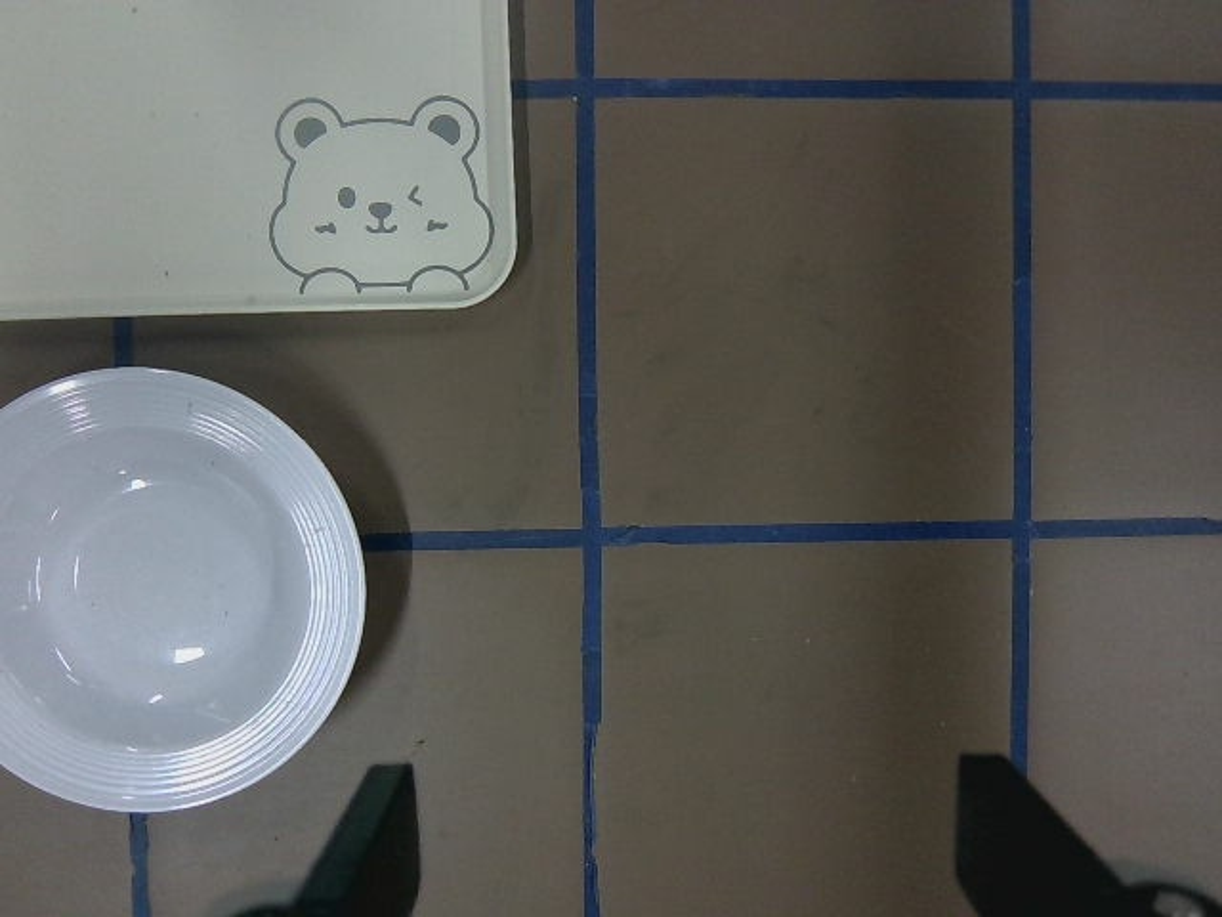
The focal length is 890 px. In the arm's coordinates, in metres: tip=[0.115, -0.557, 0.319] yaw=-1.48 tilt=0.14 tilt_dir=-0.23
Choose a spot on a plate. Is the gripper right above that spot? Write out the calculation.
Plate: at (184, 572)
Spot straight below the gripper: (614, 578)
Error right in the image: about -0.226 m
Error up in the image: about 0.011 m
Image right, in the arm's axes = (cos(yaw), sin(yaw)) = (cos(-1.48), sin(-1.48)) = (0.091, -0.996)
Image up, in the arm's axes = (-sin(yaw), cos(yaw)) = (0.996, 0.091)
Move = error right * image right + error up * image up = -0.226 * (0.091, -0.996) + 0.011 * (0.996, 0.091) = (-0.010, 0.226) m
New position = tip + move = (0.115, -0.557) + (-0.010, 0.226) = (0.105, -0.331) m
Distance to move = sqrt((-0.010)^2 + 0.226^2) = 0.226 m
Lined up (within 0.02 m)? 0.226 >= 0.02, so no
